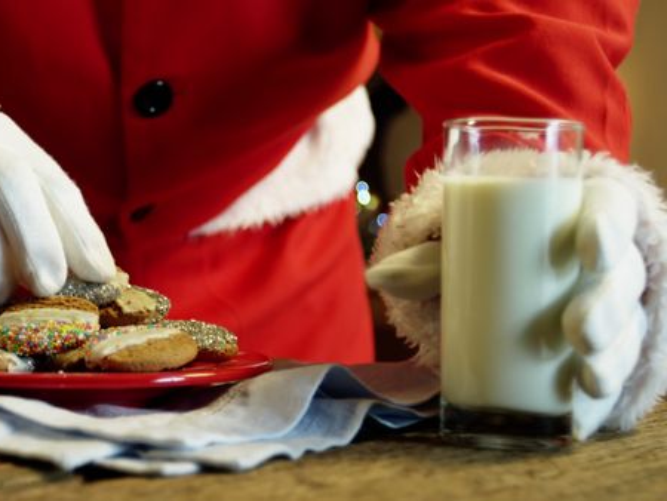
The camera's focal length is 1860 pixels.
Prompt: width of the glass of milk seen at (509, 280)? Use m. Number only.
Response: 0.063

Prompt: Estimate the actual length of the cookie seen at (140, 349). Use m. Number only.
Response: 0.056

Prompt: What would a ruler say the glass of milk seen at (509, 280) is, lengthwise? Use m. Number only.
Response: 0.155

